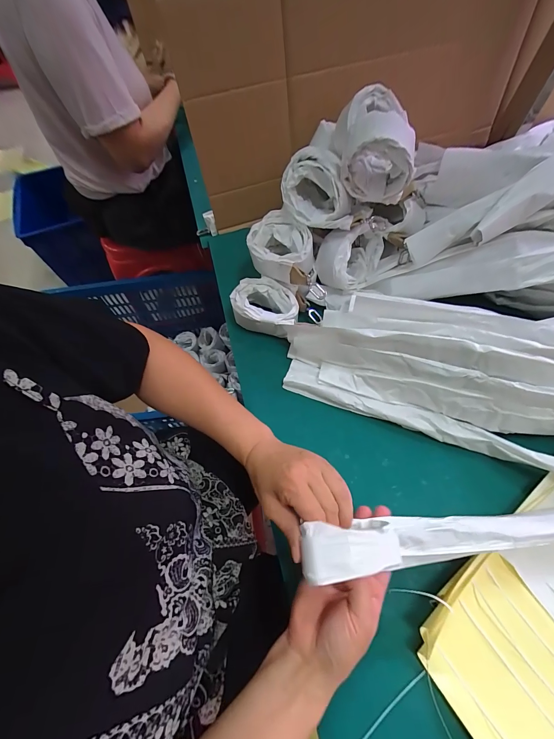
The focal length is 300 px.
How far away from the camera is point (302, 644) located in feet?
0.866

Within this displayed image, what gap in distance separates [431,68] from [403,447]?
68.8 centimetres

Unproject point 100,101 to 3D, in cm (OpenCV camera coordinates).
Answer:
(-37.7, -57.2, 64.4)

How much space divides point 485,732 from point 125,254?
1.239 m

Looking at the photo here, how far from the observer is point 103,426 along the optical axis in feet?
0.742

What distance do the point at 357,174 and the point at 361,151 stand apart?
4.2 cm

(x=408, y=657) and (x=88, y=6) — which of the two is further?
(x=88, y=6)

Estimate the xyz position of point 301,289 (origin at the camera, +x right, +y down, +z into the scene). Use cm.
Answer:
(4.0, -12.9, 48.5)

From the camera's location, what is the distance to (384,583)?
29.6 cm

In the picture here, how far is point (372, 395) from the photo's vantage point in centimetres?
42.2

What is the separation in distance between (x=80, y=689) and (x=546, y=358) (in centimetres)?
49.1

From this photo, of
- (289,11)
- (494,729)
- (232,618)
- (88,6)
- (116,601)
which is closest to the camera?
(116,601)

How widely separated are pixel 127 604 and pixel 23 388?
0.152 metres

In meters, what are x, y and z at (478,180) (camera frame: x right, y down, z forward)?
(0.289, -0.271, 0.432)

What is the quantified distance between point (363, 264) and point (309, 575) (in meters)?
0.443

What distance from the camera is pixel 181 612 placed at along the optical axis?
221 mm

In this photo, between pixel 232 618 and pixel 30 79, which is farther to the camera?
pixel 30 79

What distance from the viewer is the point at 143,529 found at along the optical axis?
22.1cm

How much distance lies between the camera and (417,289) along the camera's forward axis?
45.3 centimetres

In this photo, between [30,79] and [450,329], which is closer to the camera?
[450,329]

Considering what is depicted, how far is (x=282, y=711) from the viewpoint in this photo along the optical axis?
241mm

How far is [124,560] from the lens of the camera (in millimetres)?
204

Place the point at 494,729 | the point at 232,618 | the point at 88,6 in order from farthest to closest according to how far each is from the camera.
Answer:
the point at 88,6, the point at 232,618, the point at 494,729
